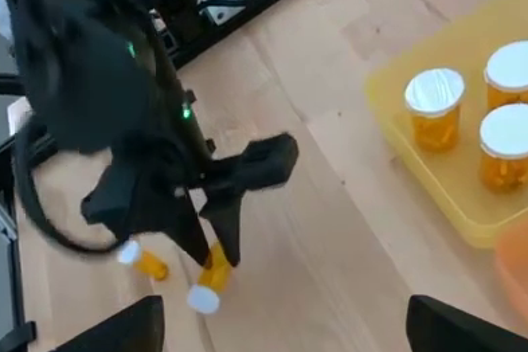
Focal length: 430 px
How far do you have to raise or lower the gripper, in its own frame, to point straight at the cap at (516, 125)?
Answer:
The up/down offset of the cap at (516, 125) from the tool axis, in the end effector's frame, is 22 mm up.
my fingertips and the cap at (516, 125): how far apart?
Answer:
Measured from the fingertips, the cap at (516, 125) is 302 mm away.
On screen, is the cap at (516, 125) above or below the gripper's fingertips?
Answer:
The cap at (516, 125) appears above the gripper's fingertips in the image.
